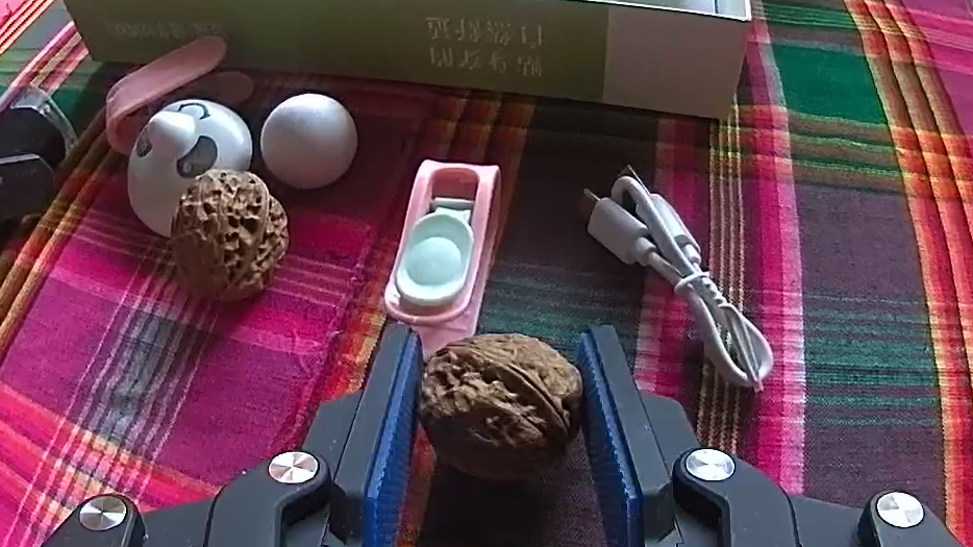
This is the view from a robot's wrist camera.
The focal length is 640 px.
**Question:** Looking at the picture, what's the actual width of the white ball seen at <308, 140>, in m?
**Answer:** Somewhere near 0.026 m.

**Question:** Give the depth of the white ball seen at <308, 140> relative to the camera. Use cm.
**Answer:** I'd estimate 16.0 cm.

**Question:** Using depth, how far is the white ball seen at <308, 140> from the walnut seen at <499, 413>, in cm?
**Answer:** They're about 9.0 cm apart.

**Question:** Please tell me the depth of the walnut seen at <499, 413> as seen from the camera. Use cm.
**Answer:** The walnut seen at <499, 413> sits about 10.2 cm away.

